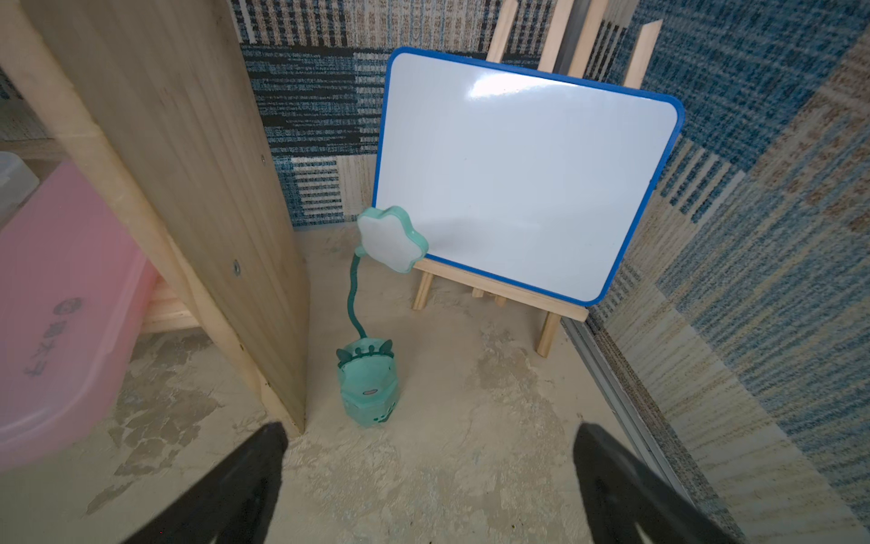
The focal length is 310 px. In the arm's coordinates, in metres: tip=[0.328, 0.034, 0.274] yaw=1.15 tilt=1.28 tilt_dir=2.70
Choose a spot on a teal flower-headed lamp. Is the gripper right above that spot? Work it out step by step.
Teal flower-headed lamp: pixel (369, 390)
Going straight down, the gripper lands: below the picture
Gap right in the picture ≈ -0.046 m
Gap up in the picture ≈ 0.103 m
Picture right, in the arm's axes = (cos(yaw), sin(yaw)) = (cos(1.15), sin(1.15)) = (0.408, 0.913)
Picture up, in the arm's axes = (-sin(yaw), cos(yaw)) = (-0.913, 0.408)
Move = gap right × picture right + gap up × picture up = -0.046 × (0.408, 0.913) + 0.103 × (-0.913, 0.408) = (-0.113, 0.000) m
Goal = tip + move = (0.328, 0.034) + (-0.113, 0.000) = (0.215, 0.034) m
Length of the move = √((-0.113)² + 0.000²) = 0.113 m
Lined up (within 0.02 m)? 0.113 ≥ 0.02, so no
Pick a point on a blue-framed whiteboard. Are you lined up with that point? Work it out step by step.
Blue-framed whiteboard: pixel (517, 174)
Going straight down, the gripper lands: below the picture
Gap right in the picture ≈ 0.097 m
Gap up in the picture ≈ 0.279 m
Picture right, in the arm's axes = (cos(yaw), sin(yaw)) = (cos(1.15), sin(1.15)) = (0.408, 0.913)
Picture up, in the arm's axes = (-sin(yaw), cos(yaw)) = (-0.913, 0.408)
Move = gap right × picture right + gap up × picture up = 0.097 × (0.408, 0.913) + 0.279 × (-0.913, 0.408) = (-0.215, 0.202) m
Goal = tip + move = (0.328, 0.034) + (-0.215, 0.202) = (0.113, 0.236) m
Length of the move = √((-0.215)² + 0.202²) = 0.295 m
Lined up (within 0.02 m)? 0.295 ≥ 0.02, so no
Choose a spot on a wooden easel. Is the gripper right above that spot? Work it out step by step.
Wooden easel: pixel (498, 287)
Going straight down, the gripper lands: below the picture
Gap right in the picture ≈ 0.095 m
Gap up in the picture ≈ 0.232 m
Picture right, in the arm's axes = (cos(yaw), sin(yaw)) = (cos(1.15), sin(1.15)) = (0.408, 0.913)
Picture up, in the arm's axes = (-sin(yaw), cos(yaw)) = (-0.913, 0.408)
Move = gap right × picture right + gap up × picture up = 0.095 × (0.408, 0.913) + 0.232 × (-0.913, 0.408) = (-0.173, 0.181) m
Goal = tip + move = (0.328, 0.034) + (-0.173, 0.181) = (0.155, 0.215) m
Length of the move = √((-0.173)² + 0.181²) = 0.250 m
Lined up (within 0.02 m)? 0.250 ≥ 0.02, so no
